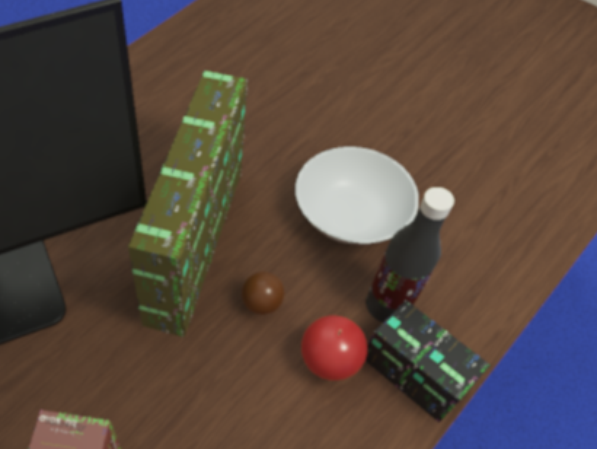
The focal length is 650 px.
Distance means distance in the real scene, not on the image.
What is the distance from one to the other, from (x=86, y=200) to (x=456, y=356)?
0.48m

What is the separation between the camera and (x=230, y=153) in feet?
2.86

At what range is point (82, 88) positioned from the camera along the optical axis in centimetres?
66.2

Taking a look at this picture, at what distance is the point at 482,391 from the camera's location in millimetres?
1538

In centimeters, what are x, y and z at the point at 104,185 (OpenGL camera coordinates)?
(-24.1, 4.9, -79.0)

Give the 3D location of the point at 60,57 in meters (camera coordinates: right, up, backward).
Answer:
(-0.232, 0.163, -0.622)

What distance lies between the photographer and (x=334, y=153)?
100.1 centimetres

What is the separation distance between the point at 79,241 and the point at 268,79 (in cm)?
44.7

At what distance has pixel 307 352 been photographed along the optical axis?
0.80 meters

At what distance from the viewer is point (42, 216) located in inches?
30.57

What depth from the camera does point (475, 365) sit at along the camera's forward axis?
78.8 cm

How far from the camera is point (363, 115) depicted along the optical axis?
1.12 m

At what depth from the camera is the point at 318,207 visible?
0.99 metres

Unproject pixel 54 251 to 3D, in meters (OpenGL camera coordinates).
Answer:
(-0.349, -0.037, -0.897)
